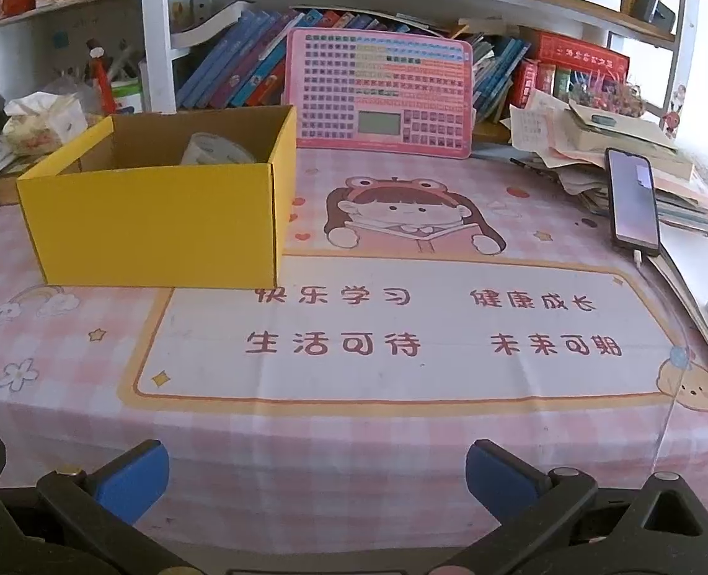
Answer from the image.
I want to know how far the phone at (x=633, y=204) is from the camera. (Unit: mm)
543 mm

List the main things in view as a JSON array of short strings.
["yellow box", "pink learning board", "smartphone", "white charging cable", "books", "stack of papers", "shelf", "pink checked tablecloth", "gripper jaws with blue pads"]

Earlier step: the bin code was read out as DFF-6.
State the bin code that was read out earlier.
The bin code was DFF-6.

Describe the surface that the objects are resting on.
They are on a table covered with a pink and white checked cloth printed with a cartoon girl and Chinese text.

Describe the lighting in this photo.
The scene is lit by fairly soft, even light, with the area at the upper right looking brightest.

